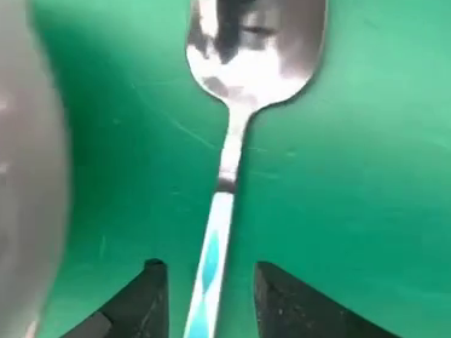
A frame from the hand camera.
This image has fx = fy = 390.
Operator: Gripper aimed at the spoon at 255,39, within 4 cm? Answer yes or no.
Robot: No.
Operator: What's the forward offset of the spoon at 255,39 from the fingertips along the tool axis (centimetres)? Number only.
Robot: 4.6
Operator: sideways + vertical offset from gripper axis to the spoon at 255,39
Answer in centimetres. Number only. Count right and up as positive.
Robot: 1.6, 6.4
